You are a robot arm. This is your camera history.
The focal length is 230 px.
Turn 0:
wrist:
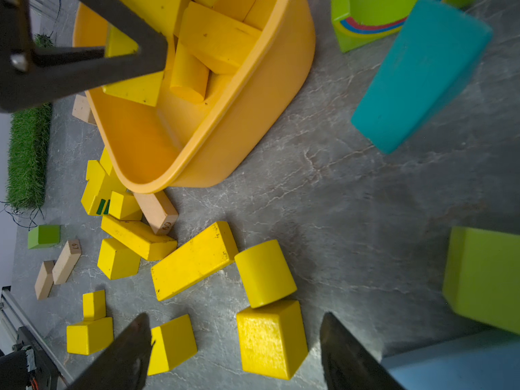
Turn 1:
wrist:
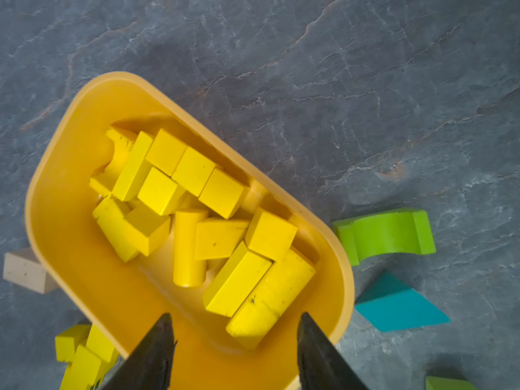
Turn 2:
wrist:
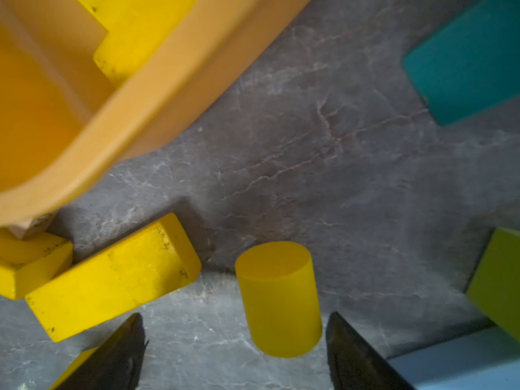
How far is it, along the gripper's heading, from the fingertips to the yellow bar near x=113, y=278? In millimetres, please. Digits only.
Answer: 16
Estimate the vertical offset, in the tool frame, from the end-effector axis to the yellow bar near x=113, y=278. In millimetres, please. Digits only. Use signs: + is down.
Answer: -10
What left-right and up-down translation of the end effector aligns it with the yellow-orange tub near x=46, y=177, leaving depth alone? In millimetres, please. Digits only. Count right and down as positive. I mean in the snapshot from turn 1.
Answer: [-159, -16]
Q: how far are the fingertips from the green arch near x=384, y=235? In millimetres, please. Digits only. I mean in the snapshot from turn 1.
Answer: 143
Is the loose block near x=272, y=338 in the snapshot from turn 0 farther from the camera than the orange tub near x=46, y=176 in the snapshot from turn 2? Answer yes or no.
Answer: yes
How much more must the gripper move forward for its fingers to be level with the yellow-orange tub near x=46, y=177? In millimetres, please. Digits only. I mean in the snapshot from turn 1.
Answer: 116
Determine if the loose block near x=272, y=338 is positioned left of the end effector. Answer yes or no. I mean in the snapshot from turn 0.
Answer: no
